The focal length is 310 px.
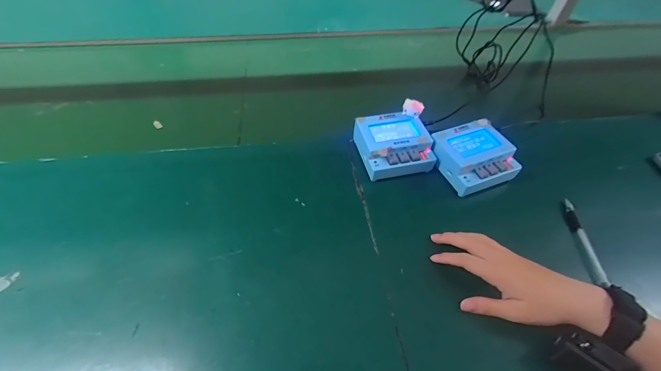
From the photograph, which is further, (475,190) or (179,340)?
(475,190)

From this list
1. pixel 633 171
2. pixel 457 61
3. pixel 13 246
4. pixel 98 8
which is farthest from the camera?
pixel 98 8

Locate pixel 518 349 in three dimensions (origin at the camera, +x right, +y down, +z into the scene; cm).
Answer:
(19.4, 16.9, 31.9)

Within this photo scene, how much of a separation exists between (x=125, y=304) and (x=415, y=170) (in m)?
0.408

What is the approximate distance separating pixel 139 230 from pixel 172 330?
0.146 meters

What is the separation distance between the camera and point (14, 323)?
0.329 m

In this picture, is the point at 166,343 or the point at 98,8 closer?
the point at 166,343

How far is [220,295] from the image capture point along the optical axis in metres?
0.354

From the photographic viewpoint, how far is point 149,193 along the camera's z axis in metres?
0.442

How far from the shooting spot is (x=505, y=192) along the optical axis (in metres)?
0.482

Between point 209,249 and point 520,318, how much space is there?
36.2cm

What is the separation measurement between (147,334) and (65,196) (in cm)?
25.2

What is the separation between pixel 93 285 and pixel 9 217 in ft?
0.585

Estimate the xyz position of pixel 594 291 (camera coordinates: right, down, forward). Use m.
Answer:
(0.271, 0.110, 0.317)

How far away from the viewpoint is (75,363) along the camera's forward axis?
12.06 inches

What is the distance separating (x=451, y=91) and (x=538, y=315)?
0.599m

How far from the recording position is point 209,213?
1.385ft

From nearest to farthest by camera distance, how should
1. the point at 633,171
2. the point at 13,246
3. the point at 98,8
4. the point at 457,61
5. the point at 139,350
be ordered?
1. the point at 139,350
2. the point at 13,246
3. the point at 633,171
4. the point at 457,61
5. the point at 98,8

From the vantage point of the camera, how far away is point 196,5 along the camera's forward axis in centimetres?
110.3

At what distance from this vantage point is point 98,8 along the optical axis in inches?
43.96

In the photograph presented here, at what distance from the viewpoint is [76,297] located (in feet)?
1.140

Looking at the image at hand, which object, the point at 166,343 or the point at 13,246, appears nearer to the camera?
the point at 166,343

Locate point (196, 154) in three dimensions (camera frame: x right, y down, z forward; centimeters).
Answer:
(-21.2, -4.8, 48.7)
